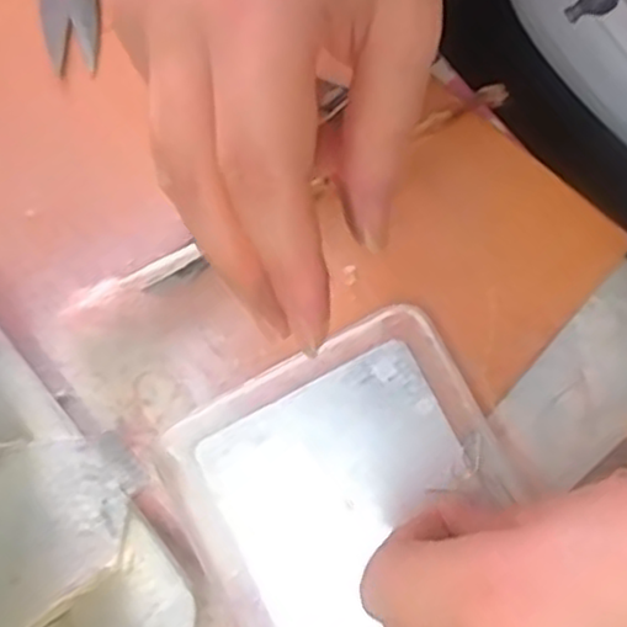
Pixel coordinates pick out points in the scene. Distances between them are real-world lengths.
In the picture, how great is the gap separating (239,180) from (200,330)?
0.128 m

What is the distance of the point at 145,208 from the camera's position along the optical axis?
0.318 metres

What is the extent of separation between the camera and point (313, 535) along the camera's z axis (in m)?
0.296

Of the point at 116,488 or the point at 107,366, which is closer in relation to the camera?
the point at 116,488

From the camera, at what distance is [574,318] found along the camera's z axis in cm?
30.0

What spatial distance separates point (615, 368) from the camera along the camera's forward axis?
297 millimetres

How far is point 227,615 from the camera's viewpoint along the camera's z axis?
0.297 metres

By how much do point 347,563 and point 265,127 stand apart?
0.169 metres

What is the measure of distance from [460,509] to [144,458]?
0.112 meters

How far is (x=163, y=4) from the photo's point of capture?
0.189 m

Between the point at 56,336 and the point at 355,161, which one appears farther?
the point at 56,336

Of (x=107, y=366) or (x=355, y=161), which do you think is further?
(x=107, y=366)

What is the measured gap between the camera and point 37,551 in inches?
11.26

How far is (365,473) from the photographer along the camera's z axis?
29.6cm

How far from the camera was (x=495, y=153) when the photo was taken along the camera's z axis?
0.311 metres

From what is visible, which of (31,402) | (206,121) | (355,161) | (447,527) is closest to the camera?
(206,121)

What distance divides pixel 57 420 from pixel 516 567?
0.536ft

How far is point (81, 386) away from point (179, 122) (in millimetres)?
147

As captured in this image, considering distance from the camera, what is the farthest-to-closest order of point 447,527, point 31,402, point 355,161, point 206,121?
point 31,402, point 447,527, point 355,161, point 206,121

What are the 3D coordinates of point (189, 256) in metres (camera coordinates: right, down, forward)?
(-0.045, -0.021, 0.307)

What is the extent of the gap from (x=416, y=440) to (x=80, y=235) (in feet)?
0.479

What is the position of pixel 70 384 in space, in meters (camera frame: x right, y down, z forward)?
(-0.088, 0.025, 0.313)

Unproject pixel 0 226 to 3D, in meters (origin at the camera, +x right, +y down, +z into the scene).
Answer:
(-0.117, -0.033, 0.321)
